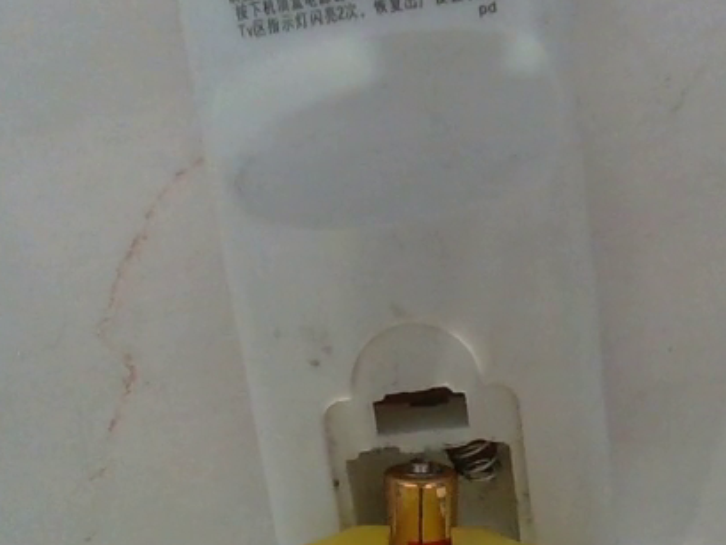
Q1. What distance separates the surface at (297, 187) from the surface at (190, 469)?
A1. 5.5 cm.

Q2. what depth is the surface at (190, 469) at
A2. 11.5 cm.

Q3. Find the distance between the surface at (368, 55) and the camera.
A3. 8.4 cm.

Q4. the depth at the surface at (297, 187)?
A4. 8.8 cm.

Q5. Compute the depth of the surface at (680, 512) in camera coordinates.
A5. 10.4 cm.

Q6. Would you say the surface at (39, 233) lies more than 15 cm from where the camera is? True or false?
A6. False.

